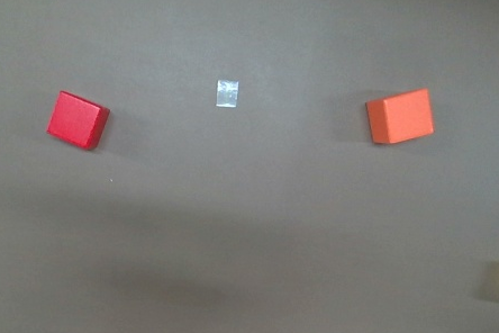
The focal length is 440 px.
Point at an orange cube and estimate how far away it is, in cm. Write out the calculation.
Pixel: (400, 117)
Opposite edges: (395, 95), (405, 141)
Span in pixels = √((405 - 395)² + (141 - 95)²) = 47 px
Physical span ≈ 5.1 cm
Depth = focal length · physical span / span in pixels = 440 · 5.1 / 47 = 47.7 cm
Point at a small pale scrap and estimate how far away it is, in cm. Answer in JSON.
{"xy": [227, 93], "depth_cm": 51.1}
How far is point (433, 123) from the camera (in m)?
0.52
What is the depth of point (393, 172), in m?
0.53
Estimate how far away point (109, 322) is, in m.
0.57
